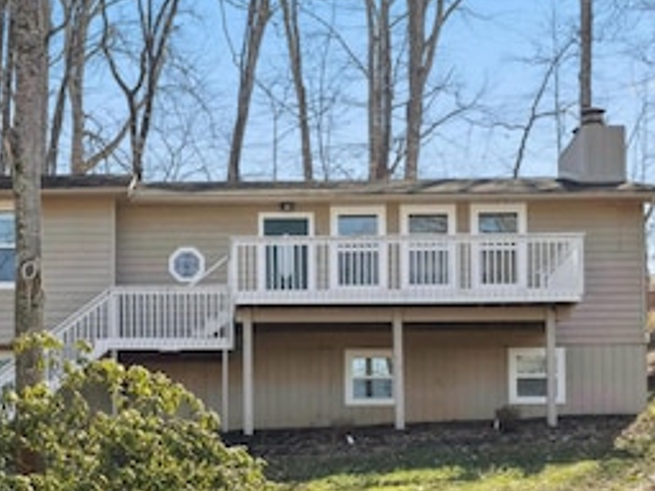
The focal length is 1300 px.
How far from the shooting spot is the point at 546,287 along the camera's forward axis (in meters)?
20.5

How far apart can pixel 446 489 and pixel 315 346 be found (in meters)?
6.61

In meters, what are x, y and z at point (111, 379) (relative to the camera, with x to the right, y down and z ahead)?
(-1.88, 1.17, 11.16)

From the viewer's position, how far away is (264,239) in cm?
1976

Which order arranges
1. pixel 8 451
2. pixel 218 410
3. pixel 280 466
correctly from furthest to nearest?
pixel 218 410, pixel 280 466, pixel 8 451

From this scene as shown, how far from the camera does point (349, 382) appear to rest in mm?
22086

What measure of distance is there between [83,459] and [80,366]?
1.56 meters

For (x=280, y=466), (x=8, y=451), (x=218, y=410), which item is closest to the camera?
(x=8, y=451)

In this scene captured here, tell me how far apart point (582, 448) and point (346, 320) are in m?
4.17

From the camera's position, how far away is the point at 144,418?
35.9ft

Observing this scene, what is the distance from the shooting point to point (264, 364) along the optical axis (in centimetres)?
2181

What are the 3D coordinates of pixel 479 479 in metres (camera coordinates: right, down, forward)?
(1.86, 2.89, 16.24)

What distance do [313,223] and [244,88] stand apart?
12.3 m

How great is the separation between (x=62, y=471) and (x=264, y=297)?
9.71 metres

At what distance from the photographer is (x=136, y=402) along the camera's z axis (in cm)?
1134

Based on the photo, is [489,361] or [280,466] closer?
[280,466]

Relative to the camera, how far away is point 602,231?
74.5 ft

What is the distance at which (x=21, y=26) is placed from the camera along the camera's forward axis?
12095 millimetres

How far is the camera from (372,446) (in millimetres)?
19525

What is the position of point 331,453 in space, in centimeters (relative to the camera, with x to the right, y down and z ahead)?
(6, 306, 1906)

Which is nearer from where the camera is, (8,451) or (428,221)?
(8,451)

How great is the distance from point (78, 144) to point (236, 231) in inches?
485
